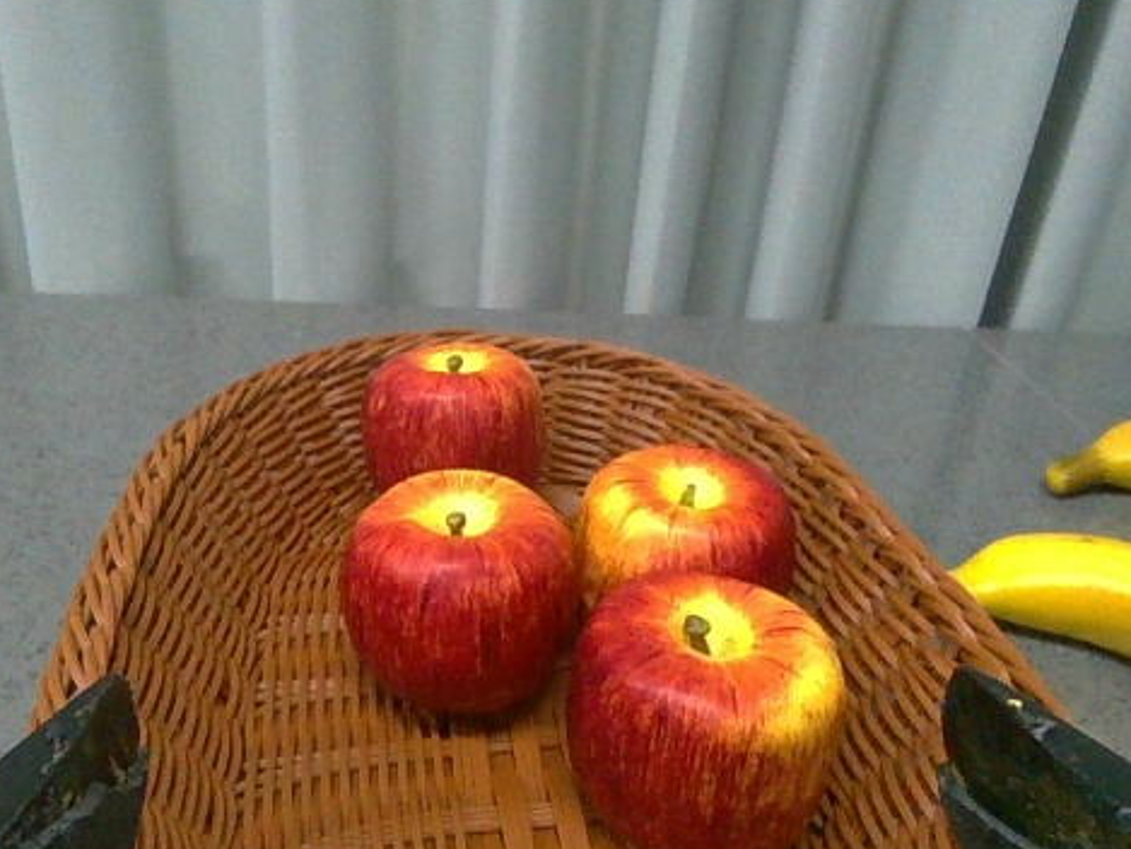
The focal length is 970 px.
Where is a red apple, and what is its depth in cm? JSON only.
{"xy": [449, 406], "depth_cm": 33.9}
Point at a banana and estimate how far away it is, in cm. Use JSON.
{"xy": [1129, 599], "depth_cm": 33.5}
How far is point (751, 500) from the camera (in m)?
0.29
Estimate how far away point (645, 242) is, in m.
0.64
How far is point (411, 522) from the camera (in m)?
0.28
